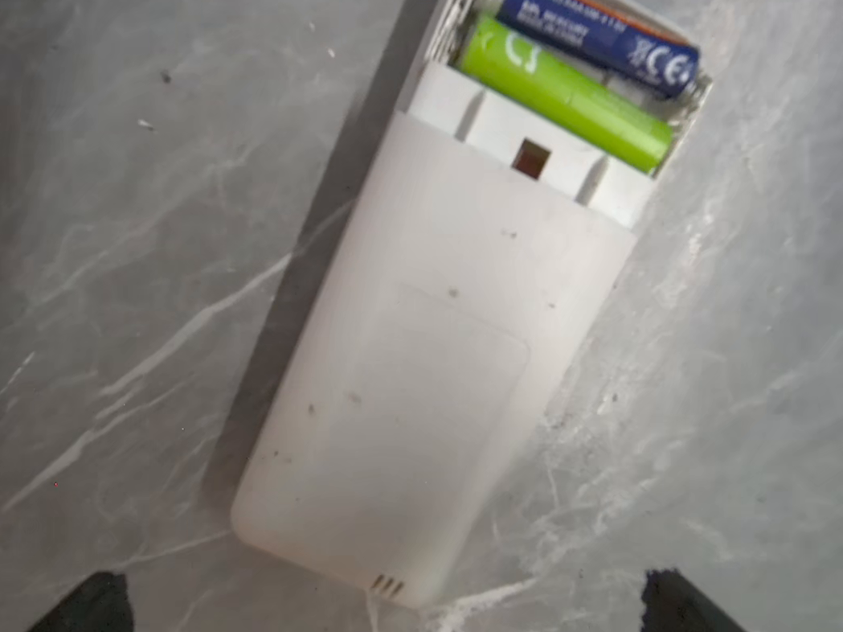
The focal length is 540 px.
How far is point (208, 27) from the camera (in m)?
0.11
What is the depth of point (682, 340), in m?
0.13
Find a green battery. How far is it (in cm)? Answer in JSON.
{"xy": [505, 58], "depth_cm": 9.9}
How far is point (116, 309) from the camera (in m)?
0.12
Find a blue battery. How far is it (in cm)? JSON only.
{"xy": [527, 1], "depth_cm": 9.8}
